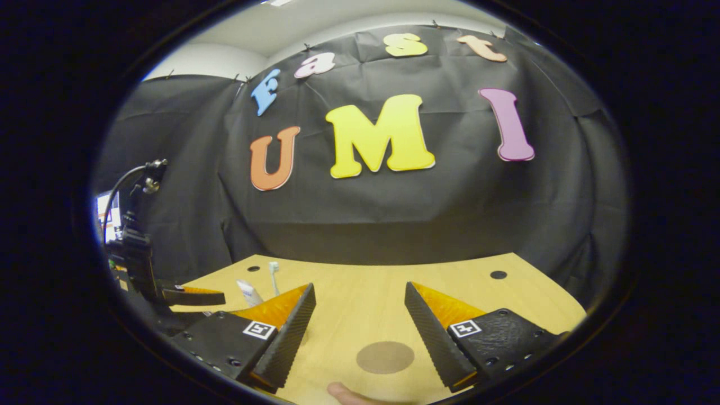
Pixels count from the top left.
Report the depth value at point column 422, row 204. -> The image puts point column 422, row 204 at a depth of 54.4 centimeters.
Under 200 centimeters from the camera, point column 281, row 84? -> yes
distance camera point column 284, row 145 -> The image puts point column 284, row 145 at a depth of 70.0 centimeters.
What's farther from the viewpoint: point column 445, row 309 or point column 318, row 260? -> For point column 445, row 309 versus point column 318, row 260, the deeper object is point column 318, row 260.
